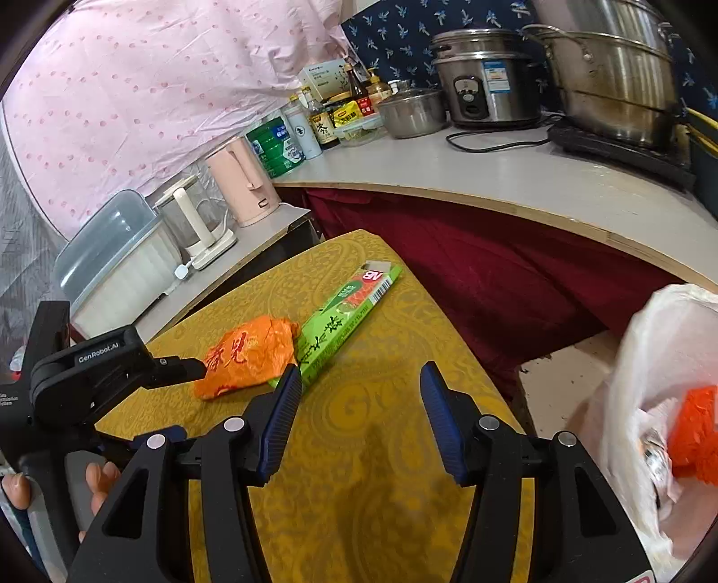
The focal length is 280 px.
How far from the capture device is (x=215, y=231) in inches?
25.07

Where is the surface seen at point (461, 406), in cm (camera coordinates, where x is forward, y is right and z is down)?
(8.5, 3.4, 3.6)

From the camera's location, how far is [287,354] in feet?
0.71

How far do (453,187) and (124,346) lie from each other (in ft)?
1.26

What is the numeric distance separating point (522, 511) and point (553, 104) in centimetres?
94.1

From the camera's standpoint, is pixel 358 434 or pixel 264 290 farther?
pixel 264 290

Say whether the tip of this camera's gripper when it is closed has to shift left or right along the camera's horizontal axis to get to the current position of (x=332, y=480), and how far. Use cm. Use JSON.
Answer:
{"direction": "left", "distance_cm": 2.1}

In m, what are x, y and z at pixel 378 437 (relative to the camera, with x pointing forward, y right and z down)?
(0.179, 0.012, 0.096)

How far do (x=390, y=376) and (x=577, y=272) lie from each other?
34.6cm

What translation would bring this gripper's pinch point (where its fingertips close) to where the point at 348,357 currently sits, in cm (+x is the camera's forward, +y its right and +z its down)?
(11.2, -1.2, 1.3)

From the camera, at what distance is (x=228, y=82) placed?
0.61 m

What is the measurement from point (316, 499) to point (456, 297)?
567 mm

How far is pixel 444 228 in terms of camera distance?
514mm

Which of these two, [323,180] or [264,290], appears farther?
[323,180]

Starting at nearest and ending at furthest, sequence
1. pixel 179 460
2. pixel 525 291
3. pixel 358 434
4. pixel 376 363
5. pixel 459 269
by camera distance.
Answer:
pixel 179 460 < pixel 358 434 < pixel 376 363 < pixel 525 291 < pixel 459 269

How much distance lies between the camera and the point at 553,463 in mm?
56

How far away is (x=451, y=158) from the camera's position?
0.43 m

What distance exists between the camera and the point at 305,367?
0.720 feet

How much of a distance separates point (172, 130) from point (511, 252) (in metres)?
0.96

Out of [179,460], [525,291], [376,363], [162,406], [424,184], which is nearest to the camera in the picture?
[179,460]

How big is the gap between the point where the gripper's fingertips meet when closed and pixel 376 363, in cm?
9.9

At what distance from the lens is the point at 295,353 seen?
9.54 inches

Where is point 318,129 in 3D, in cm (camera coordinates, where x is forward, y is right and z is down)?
(79.9, -14.1, -57.6)

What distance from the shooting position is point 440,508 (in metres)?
0.13

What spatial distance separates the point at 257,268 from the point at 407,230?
0.35 m

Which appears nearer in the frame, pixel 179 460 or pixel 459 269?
pixel 179 460

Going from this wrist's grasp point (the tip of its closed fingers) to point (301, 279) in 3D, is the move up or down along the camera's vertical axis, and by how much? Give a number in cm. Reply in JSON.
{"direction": "up", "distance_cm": 6.6}
